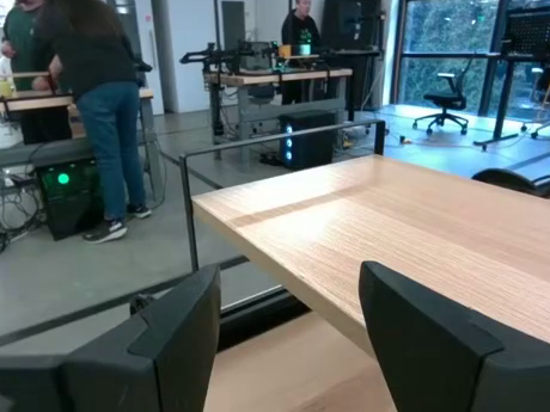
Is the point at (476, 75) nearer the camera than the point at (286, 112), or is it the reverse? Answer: point at (286, 112)
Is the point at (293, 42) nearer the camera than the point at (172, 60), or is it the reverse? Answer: point at (293, 42)
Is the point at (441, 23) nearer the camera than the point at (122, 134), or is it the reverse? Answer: point at (122, 134)
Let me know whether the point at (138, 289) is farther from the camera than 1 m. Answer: Yes
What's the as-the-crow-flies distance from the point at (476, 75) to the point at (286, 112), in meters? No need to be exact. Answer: 2.6
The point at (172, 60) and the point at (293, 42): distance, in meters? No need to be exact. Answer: 1.8
